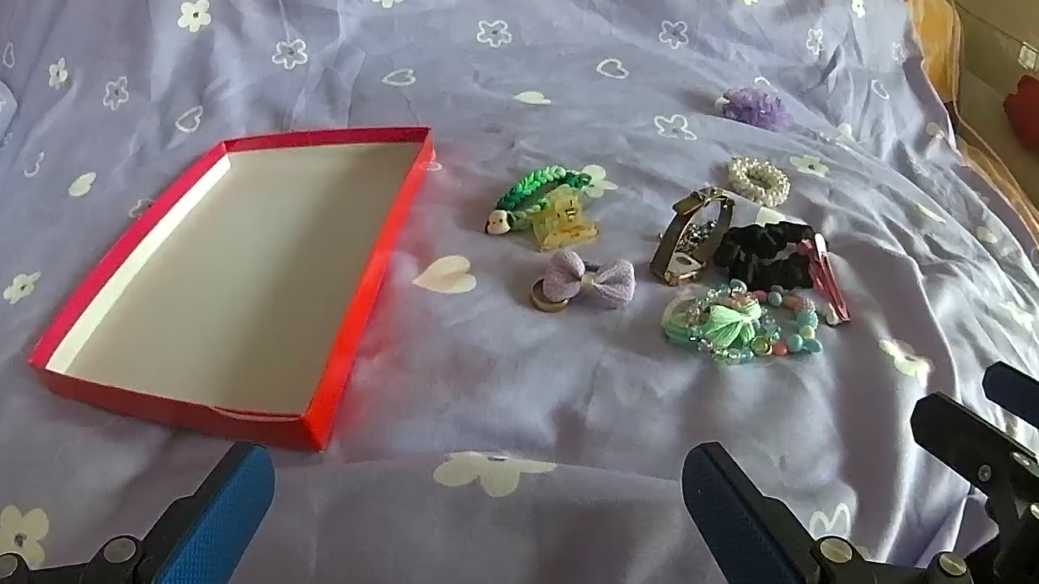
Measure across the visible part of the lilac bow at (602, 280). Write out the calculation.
Physical size ~ 4.9 cm
Opposite edges: (545, 274), (635, 284)
Apparent size = sqrt((635 - 545)**2 + (284 - 274)**2) = 91 px
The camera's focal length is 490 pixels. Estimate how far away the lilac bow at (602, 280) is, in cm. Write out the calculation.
Depth = focal length * physical size / apparent size = 490 * 4.9 / 91 = 26.4 cm
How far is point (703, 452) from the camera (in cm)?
9.7
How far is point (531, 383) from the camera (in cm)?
22.0
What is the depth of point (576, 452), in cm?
19.1
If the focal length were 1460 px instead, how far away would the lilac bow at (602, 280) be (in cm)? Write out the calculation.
Depth = focal length * physical size / apparent size = 1460 * 4.9 / 91 = 78.6 cm
